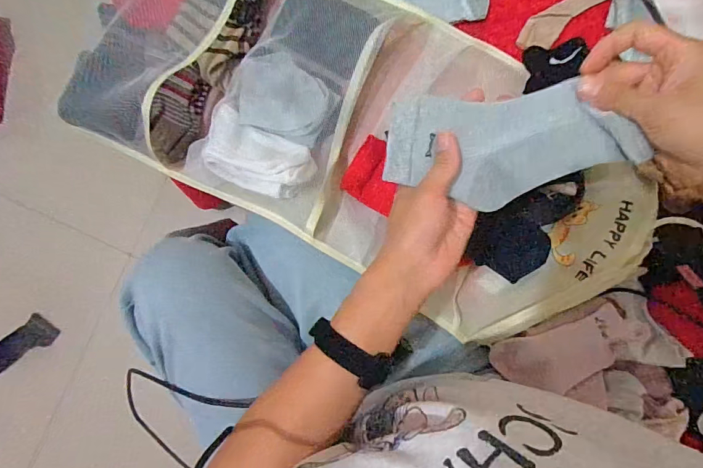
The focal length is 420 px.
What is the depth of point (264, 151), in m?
0.495
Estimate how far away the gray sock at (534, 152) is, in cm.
36.6
